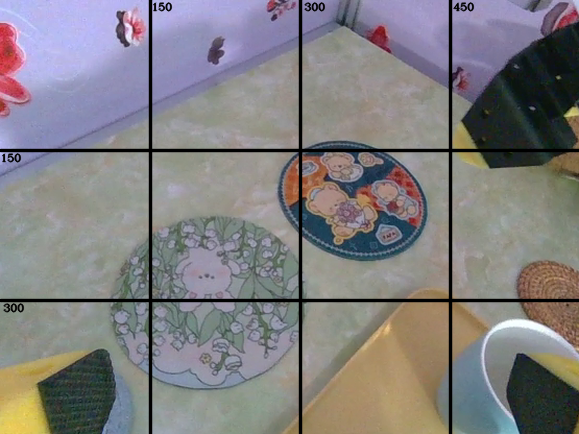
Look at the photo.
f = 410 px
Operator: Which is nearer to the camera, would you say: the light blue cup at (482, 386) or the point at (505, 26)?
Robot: light blue cup at (482, 386)
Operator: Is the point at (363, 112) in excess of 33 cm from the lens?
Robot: Yes
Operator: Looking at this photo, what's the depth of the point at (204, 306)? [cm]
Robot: 38.7
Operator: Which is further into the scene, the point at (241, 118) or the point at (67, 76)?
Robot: point at (241, 118)
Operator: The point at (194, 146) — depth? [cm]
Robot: 51.0
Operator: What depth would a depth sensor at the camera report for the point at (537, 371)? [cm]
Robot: 8.3
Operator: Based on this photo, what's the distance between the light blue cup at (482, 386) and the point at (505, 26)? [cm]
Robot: 57.5
